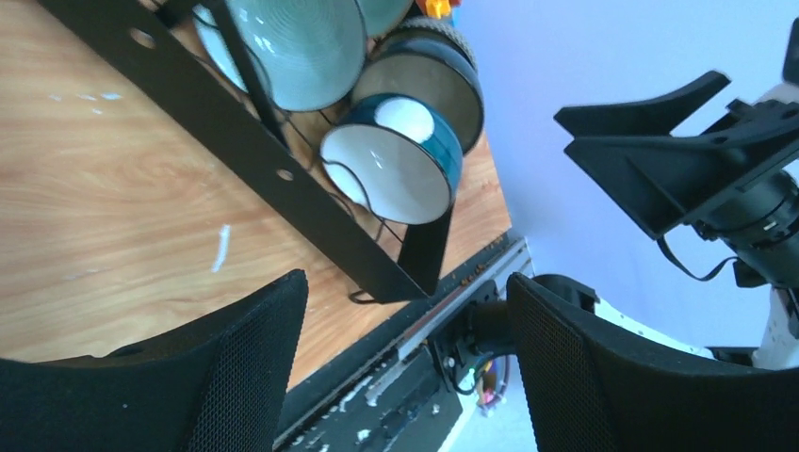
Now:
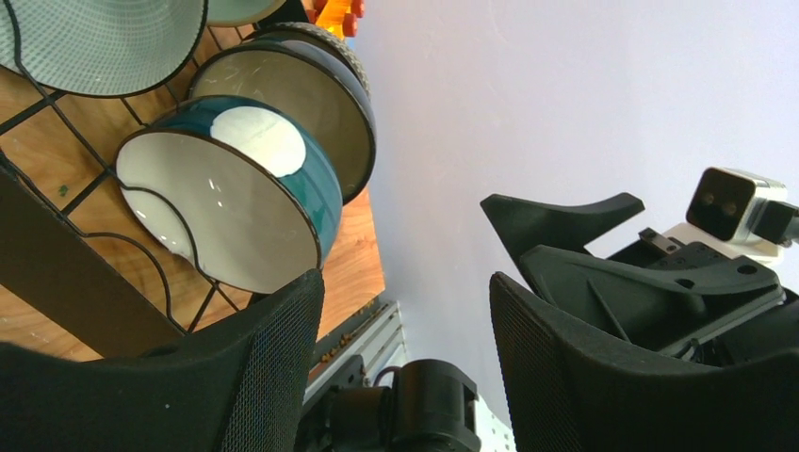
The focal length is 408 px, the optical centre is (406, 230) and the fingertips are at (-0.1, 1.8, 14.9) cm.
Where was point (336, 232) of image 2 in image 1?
[461, 177]
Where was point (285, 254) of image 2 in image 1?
[427, 194]
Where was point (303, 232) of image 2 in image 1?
[438, 177]
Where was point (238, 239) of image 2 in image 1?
[394, 188]
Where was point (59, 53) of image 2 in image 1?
[288, 89]
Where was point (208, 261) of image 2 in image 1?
[376, 206]
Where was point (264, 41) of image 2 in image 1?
[394, 48]
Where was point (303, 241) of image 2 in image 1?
[439, 184]
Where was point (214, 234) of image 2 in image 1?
[377, 188]
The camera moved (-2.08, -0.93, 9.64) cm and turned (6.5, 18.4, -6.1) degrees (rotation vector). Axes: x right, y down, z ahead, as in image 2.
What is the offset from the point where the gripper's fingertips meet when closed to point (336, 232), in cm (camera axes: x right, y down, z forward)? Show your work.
In image 1: (461, 177)
Lens distortion: small
With the camera's turn undone = (461, 177) rotated by (-6.5, -18.4, 6.1) degrees = (332, 223)
Parallax in y = 223 - 232 = -9 px, too small to triangulate
Estimated depth ≈ 22.2 cm
Right of the camera = (x - centre x) * depth / focal length = (336 - 406) * 22.2 / 408 = -3.8 cm
Down from the camera = (y - centre y) * depth / focal length = (232 - 230) * 22.2 / 408 = 0.1 cm
Offset = (right, down, depth) - fingertips = (-3.8, 0.1, 22.2) - (-0.1, 1.8, 14.9) = (-3.7, -1.7, 7.3) cm
If I closed now, would that point be between the fingertips? no
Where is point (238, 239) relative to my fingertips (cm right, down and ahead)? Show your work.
In image 1: (394, 188)
Lens distortion: small
With the camera's turn undone = (394, 188) rotated by (-6.5, -18.4, 6.1) degrees = (260, 225)
Parallax in x = 260 - 238 = 22 px
Pixels from centre = 260 - 406 = -146 px
Depth = (focal length * move right - pixels from centre * move ahead) / parallax = (408 * (-2.08) - (-146) * 9.64) / 22 = (-848.64 - (-1407.44)) / 22 = 558.8 / 22 = 25.4 cm
Right of the camera = (x - centre x) * depth / focal length = (238 - 406) * 25.4 / 408 = -10.5 cm
Down from the camera = (y - centre y) * depth / focal length = (239 - 230) * 25.4 / 408 = 0.6 cm
Offset = (right, down, depth) - fingertips = (-10.5, 0.6, 25.4) - (-0.1, 1.8, 14.9) = (-10.4, -1.2, 10.5) cm
If I closed now, would that point be between the fingertips? no
